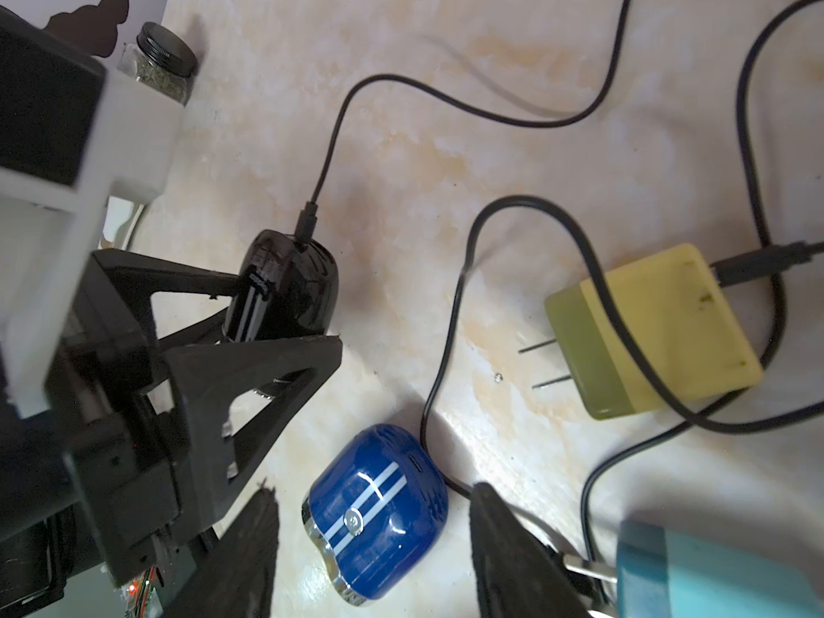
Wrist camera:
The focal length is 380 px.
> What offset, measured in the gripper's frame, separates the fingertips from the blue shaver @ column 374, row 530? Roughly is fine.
left 0.00 m; down 0.07 m; forward 0.04 m
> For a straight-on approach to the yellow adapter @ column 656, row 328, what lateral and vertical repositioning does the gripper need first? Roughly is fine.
right 0.08 m; up 0.03 m
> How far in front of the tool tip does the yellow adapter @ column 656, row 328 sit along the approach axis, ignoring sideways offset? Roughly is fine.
0.04 m
